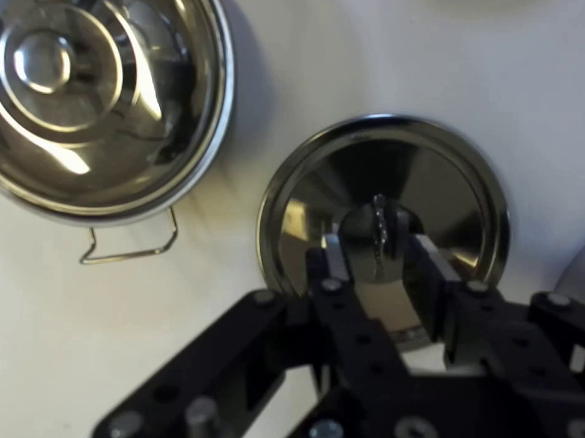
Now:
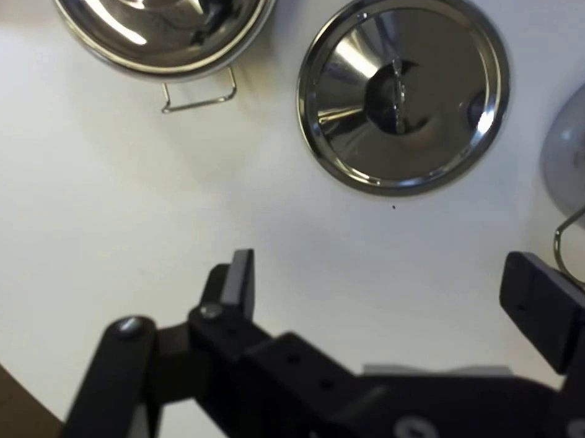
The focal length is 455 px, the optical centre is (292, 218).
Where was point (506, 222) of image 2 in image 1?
hidden
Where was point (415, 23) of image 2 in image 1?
[398, 157]
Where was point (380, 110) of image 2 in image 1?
[356, 251]
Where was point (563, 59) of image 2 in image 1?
[571, 204]
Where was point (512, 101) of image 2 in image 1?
[511, 251]
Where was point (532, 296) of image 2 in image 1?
on the gripper
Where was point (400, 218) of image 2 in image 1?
hidden
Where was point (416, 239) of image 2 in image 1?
hidden
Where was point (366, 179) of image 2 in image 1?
hidden
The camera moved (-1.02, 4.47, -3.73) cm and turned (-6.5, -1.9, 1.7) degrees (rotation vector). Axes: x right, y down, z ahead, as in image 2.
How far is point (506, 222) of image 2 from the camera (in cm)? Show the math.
Same point in image 1: hidden, so can't triangulate
Depth ~ 24.0 cm
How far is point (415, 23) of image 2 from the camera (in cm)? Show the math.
Same point in image 1: (398, 157)
Lens distortion: small
With the camera's turn undone = (398, 157) rotated by (6.5, 1.9, -1.7) degrees = (414, 99)
Parallax in y = 99 - 23 = 76 px
Pixels from centre = 99 - 218 = -119 px
Depth = (focal length * move down - pixels from centre * move ahead) / parallax = (455 * 4.47 - (-119) * (-3.73)) / 76 = (2033.85 - 443.87) / 76 = 1589.98 / 76 = 20.9 cm
